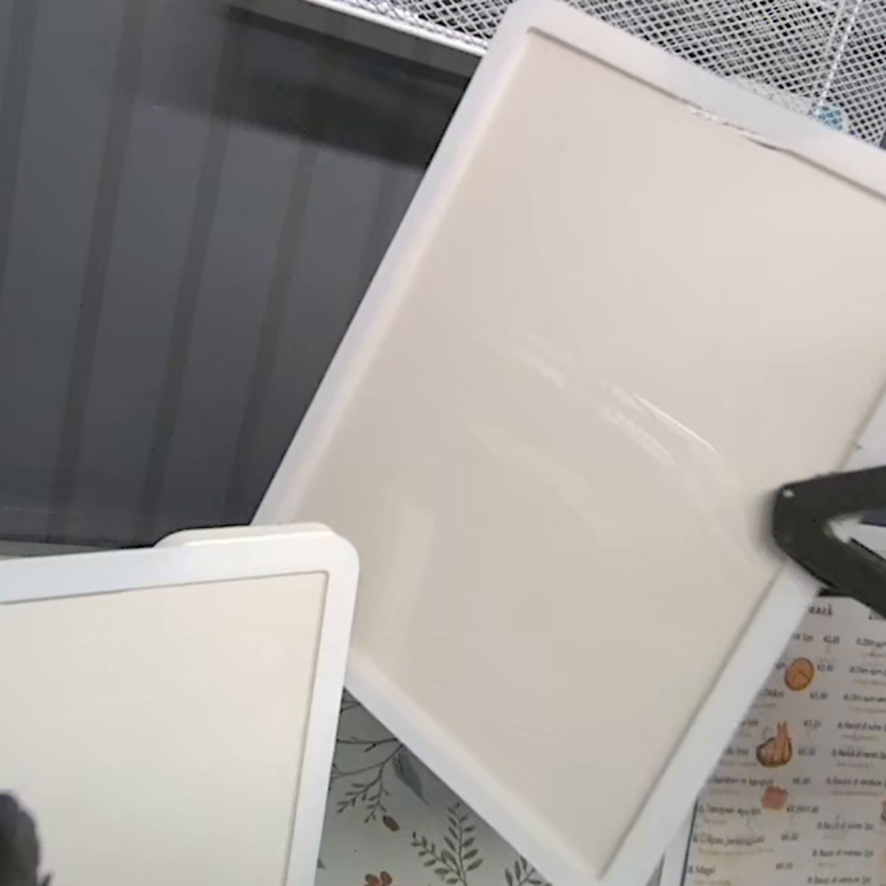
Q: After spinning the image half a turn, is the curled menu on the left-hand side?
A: yes
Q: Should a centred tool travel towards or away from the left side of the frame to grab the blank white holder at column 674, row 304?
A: away from
